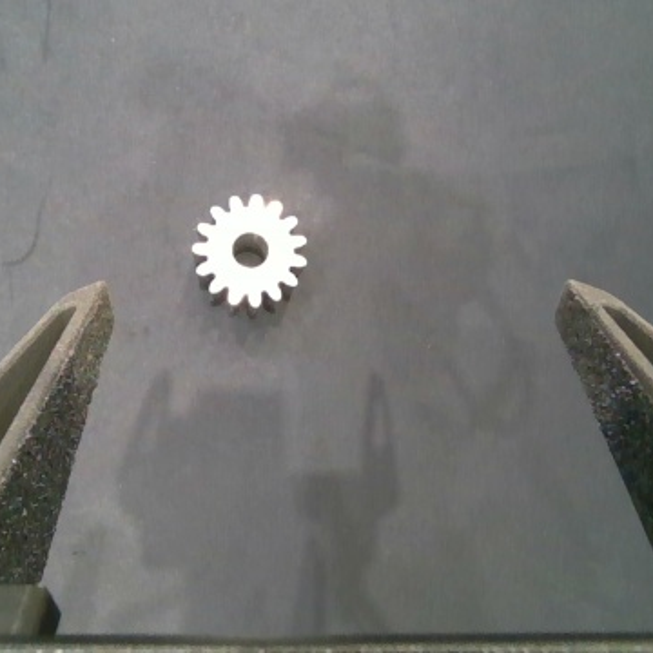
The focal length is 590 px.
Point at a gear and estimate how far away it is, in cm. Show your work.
Position in the image: (249, 260)
Edges: (227, 304), (269, 202)
Apparent size = √((269 - 227)² + (304 - 202)²) = 110 px
Real size ≈ 4.9 cm
Distance = focal length × real size / apparent size = 590 × 4.9 / 110 = 26.3 cm
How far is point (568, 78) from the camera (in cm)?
31.3
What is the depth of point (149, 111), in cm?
29.1
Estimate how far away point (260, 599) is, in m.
0.271
